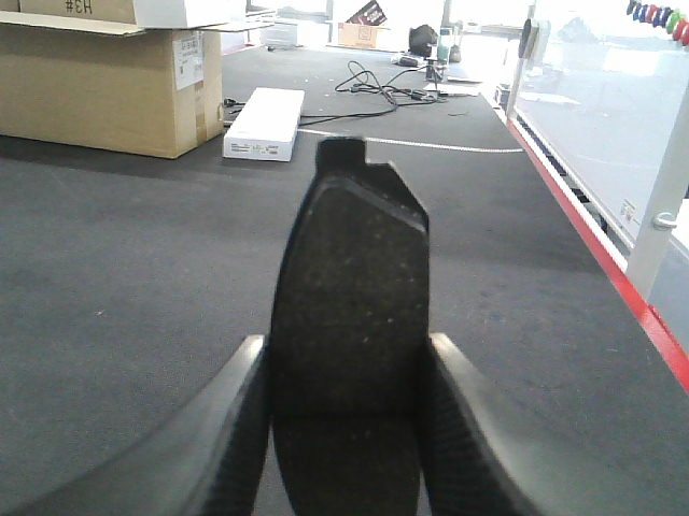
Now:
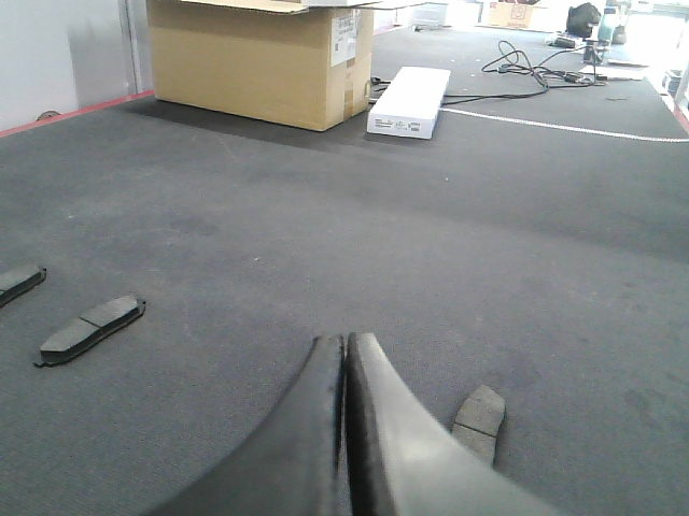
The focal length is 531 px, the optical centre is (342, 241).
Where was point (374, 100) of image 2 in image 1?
[229, 123]
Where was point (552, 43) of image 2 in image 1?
[398, 62]
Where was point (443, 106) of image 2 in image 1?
[299, 127]
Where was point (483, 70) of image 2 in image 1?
[336, 90]
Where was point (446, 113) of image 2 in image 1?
[303, 134]
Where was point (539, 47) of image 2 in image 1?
[386, 66]
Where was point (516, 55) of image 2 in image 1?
[365, 75]
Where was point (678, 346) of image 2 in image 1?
[532, 351]
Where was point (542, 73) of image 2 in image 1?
[390, 92]
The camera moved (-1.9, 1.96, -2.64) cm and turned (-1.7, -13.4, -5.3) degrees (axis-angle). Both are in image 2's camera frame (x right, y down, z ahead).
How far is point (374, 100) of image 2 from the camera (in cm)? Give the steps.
In image 1: (229, 123)
Lens distortion: small
With the camera's turn undone = (229, 123) rotated by (1.7, 13.4, 5.3) degrees = (366, 105)
Parallax in x = 366 - 374 = -8 px, too small to triangulate
Depth ≈ 135.8 cm
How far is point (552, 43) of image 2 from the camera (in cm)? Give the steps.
In image 1: (398, 62)
Lens distortion: small
With the camera's turn undone = (398, 62) rotated by (1.7, 13.4, 5.3) degrees = (549, 45)
Parallax in x = 549 - 552 = -3 px, too small to triangulate
Depth ≈ 264.0 cm
